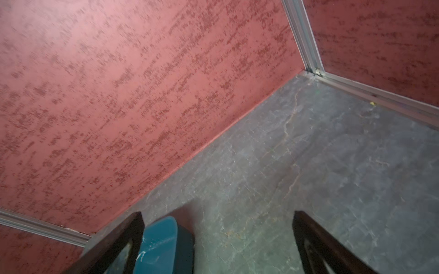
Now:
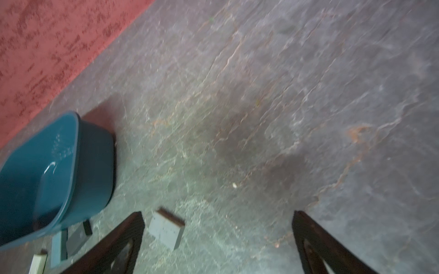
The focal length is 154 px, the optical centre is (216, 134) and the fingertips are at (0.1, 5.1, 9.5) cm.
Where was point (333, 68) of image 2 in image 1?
[397, 216]
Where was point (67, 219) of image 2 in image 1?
out of view
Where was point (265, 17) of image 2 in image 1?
[317, 155]
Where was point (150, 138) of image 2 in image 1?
[224, 249]
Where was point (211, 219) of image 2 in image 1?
out of view
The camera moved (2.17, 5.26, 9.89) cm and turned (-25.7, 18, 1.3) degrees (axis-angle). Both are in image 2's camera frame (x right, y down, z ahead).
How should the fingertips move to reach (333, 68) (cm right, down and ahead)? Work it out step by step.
Match in image 1: (397, 216)
Lens distortion: small, but non-square pixels can throw off triangulation
Depth by eye ≈ 16.9 cm
Right of the camera ≈ 12.9 cm
Down from the camera ≈ -6.8 cm
Offset = (right, down, depth) − fingertips = (12.9, -6.8, 16.9) − (0.1, 5.1, 9.5) = (12.8, -11.9, 7.4) cm
Between the fingers? no
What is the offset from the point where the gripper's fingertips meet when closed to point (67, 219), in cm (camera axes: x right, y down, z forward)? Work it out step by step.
Match in image 1: out of view, so can't triangulate
Depth by eye ≈ 20.2 cm
Right of the camera ≈ -19.6 cm
Down from the camera ≈ 10.5 cm
Offset = (right, down, depth) − fingertips = (-19.6, 10.5, 20.2) − (0.1, 5.1, 9.5) = (-19.7, 5.4, 10.7) cm
Between the fingers? no
